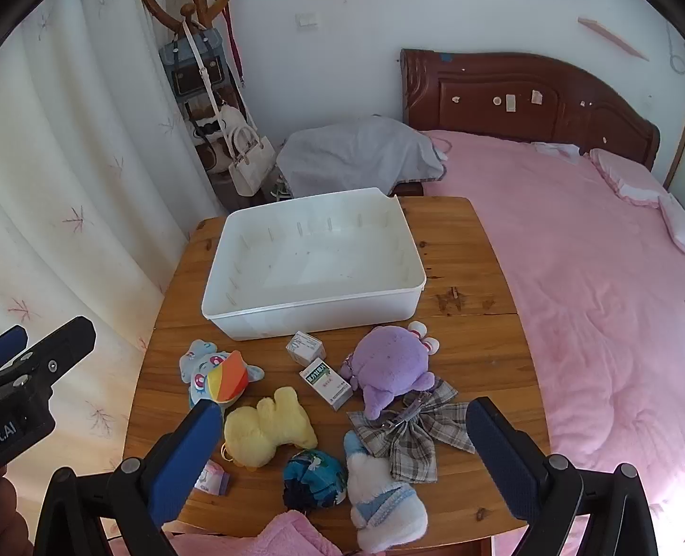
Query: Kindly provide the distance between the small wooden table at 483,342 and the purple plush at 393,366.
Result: 16 centimetres
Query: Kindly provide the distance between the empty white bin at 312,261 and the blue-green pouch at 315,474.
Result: 35 centimetres
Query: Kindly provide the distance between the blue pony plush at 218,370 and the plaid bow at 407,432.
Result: 24 centimetres
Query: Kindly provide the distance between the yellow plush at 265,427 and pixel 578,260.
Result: 84 centimetres
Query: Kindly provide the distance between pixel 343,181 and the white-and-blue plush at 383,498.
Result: 86 centimetres
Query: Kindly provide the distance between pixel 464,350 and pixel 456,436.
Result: 13 centimetres
